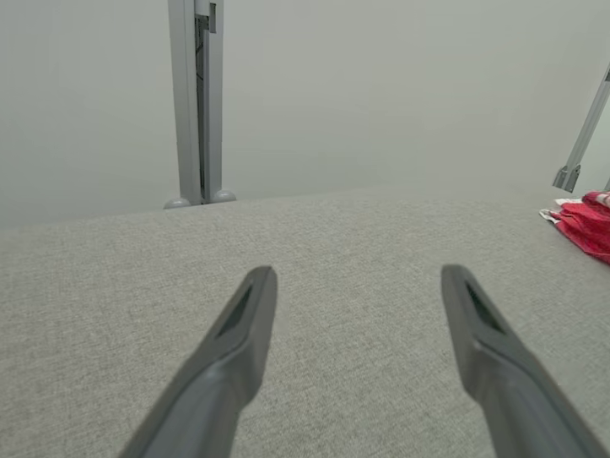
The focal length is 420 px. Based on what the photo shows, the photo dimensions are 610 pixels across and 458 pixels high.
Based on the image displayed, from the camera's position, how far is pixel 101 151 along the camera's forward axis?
1.828 ft

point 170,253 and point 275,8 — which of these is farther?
point 275,8

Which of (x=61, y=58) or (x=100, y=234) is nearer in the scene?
(x=100, y=234)

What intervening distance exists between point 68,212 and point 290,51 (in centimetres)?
36.6

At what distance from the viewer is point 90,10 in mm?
476

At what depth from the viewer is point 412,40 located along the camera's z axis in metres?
0.676

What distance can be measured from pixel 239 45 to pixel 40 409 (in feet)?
1.678

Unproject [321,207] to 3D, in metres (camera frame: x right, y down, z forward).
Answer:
(0.015, -0.019, 0.367)

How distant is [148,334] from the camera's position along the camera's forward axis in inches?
8.38

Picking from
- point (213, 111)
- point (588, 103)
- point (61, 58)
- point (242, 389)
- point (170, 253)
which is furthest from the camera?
point (588, 103)

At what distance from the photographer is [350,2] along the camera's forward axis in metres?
0.599

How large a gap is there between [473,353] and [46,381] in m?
0.181

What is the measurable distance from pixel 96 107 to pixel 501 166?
32.45 inches

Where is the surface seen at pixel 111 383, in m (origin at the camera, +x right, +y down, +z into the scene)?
(-0.079, 0.064, 0.186)

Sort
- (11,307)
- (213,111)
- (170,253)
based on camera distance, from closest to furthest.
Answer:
(11,307) < (170,253) < (213,111)

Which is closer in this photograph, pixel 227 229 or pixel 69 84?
pixel 227 229

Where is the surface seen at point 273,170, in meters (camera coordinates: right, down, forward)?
(-0.050, -0.096, 0.698)

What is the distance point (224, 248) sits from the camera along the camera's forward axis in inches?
11.49

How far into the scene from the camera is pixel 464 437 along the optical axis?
17.2 cm

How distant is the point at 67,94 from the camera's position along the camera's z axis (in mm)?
507

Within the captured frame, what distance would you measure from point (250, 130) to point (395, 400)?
0.528 metres

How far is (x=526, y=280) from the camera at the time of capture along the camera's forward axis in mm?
283
